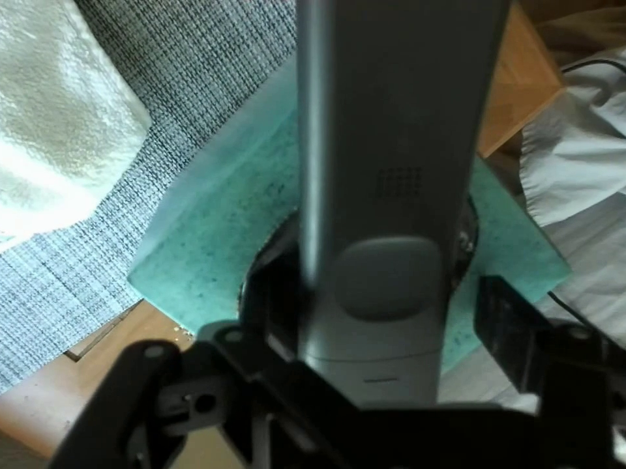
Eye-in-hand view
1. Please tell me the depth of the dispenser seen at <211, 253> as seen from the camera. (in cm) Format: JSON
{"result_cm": 15.1}
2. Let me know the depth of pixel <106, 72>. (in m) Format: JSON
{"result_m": 0.227}
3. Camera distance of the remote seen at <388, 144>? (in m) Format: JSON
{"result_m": 0.114}
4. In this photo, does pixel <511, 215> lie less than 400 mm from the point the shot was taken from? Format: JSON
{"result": true}
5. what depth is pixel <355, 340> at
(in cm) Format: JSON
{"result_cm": 14.3}
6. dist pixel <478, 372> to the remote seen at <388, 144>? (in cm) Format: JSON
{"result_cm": 45.4}
